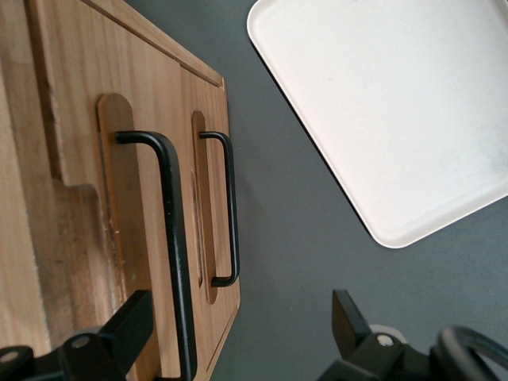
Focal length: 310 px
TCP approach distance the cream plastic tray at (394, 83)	259 millimeters.
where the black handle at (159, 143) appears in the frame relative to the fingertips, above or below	Above.
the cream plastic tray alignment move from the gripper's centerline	183 millimeters to the right, then 159 millimeters up.
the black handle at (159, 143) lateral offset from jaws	44 millimeters to the left.
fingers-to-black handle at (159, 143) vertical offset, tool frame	77 millimeters up.
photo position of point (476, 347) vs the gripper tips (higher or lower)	Lower.
